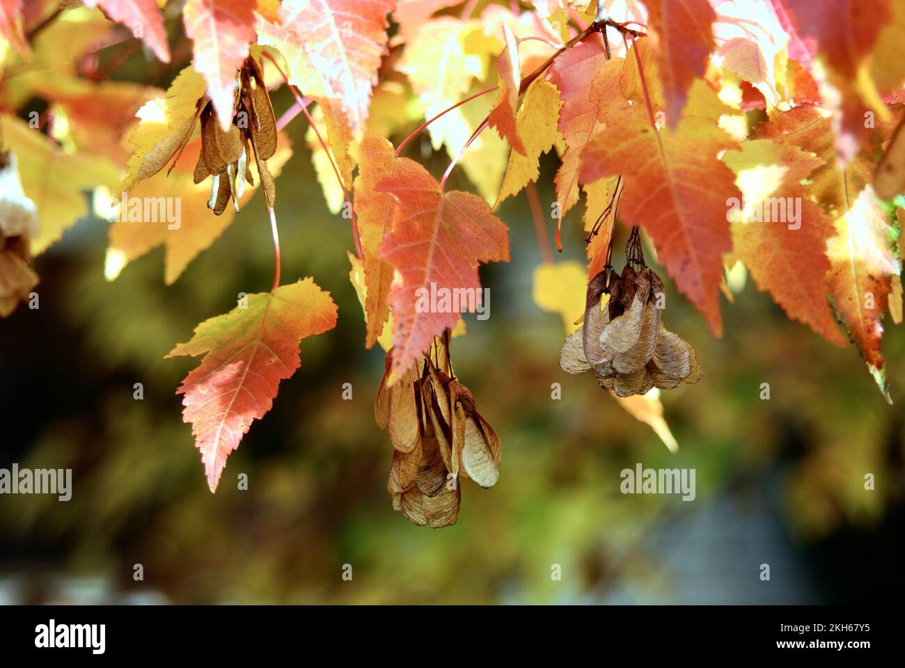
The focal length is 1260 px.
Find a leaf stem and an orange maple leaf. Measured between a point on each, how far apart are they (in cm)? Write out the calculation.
Leaf stem: at (439, 115), depth ≈ 32.5 cm
Orange maple leaf: at (434, 255), depth ≈ 28.4 cm
Offset in the image plane ≈ 3.9 cm
Depth offset = 32.5 - 28.4 = 4.1 cm
Distance = √(offset in the image plane² + depth offset²) = √(3.9² + 4.1²) = 5.7 cm
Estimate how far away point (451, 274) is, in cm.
28.3
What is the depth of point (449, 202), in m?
0.301
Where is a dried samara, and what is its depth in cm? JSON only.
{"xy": [434, 440], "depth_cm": 31.0}
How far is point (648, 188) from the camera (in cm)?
26.4
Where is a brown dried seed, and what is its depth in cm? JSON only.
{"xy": [594, 319], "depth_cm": 30.9}
